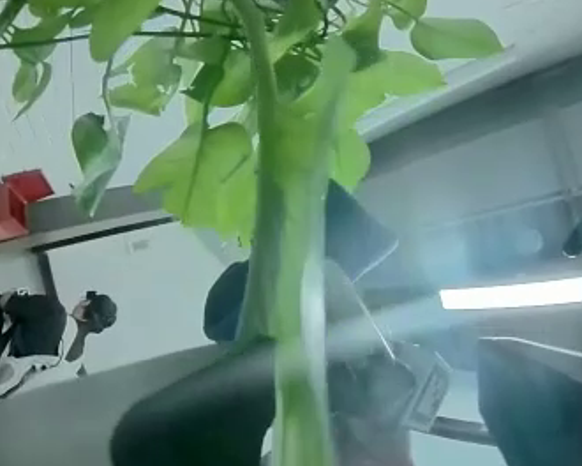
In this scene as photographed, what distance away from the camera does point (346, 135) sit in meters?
0.451

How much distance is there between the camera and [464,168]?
1796 mm

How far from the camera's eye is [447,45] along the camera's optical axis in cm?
32.6

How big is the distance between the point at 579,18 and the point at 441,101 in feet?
4.030

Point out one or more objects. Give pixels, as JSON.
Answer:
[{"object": "hanging leaf", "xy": [290, 415]}]

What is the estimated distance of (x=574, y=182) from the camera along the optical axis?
1.107 metres

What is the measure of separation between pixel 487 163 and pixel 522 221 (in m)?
0.587

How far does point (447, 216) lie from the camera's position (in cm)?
204.5

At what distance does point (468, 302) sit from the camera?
6.970ft

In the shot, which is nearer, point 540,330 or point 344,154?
point 344,154

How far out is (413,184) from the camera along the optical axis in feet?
7.412

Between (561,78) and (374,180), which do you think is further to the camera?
(374,180)

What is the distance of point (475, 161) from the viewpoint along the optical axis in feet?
5.594

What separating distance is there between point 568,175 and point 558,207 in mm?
303

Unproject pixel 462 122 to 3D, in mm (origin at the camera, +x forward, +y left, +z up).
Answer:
(1860, -1448, 987)

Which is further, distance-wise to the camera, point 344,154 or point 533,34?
point 533,34

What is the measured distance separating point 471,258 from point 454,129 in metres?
1.248

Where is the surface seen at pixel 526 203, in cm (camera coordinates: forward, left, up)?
(144.1, -171.5, 20.1)
